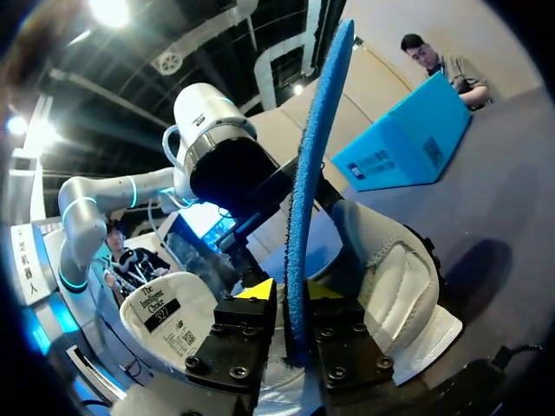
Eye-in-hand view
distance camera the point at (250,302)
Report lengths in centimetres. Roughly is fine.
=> 8cm.
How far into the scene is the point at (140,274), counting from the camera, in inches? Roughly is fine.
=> 32in.
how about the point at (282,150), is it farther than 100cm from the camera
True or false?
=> True.
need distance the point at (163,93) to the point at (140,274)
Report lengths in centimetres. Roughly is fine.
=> 380cm.
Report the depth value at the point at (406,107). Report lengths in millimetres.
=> 223mm.
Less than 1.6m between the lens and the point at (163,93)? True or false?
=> False.
